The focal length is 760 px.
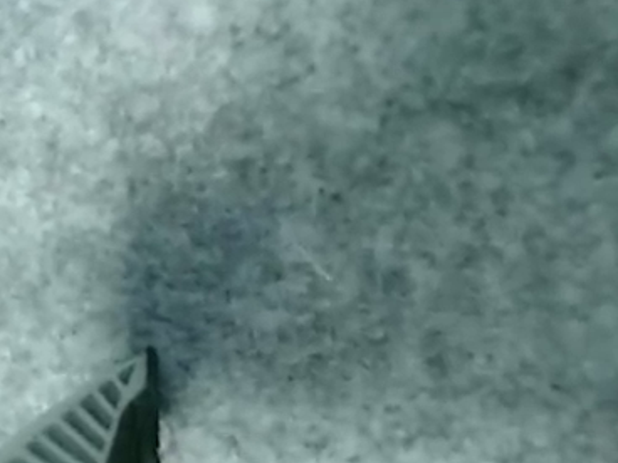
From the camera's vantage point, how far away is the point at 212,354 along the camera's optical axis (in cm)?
12.8

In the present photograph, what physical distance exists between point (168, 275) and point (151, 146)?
2.2 centimetres

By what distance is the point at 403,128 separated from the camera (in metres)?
0.114

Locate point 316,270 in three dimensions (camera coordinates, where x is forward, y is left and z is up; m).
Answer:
(0.122, -0.001, -0.006)

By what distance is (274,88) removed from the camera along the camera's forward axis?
0.368 feet

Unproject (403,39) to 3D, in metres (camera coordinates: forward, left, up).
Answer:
(0.109, -0.013, 0.027)

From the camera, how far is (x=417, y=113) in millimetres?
113

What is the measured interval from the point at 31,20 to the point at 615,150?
86mm

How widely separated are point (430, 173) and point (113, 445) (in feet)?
0.197

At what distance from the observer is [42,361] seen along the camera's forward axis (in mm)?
130

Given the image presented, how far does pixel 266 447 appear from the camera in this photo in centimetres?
13.4

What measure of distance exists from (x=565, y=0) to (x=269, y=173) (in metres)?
0.047

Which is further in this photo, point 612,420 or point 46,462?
point 612,420

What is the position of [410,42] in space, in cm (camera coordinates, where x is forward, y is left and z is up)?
(10.9, -1.4, 2.6)

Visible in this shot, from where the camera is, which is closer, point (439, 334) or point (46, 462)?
point (46, 462)

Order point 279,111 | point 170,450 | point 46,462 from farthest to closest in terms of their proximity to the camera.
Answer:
1. point 170,450
2. point 279,111
3. point 46,462

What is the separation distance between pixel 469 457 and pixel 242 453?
3.9 centimetres

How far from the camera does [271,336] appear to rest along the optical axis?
0.415 feet

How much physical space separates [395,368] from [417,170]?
3.4 cm

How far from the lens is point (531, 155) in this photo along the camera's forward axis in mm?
114

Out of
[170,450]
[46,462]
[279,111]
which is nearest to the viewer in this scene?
[46,462]

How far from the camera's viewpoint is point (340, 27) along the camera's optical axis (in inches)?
4.28
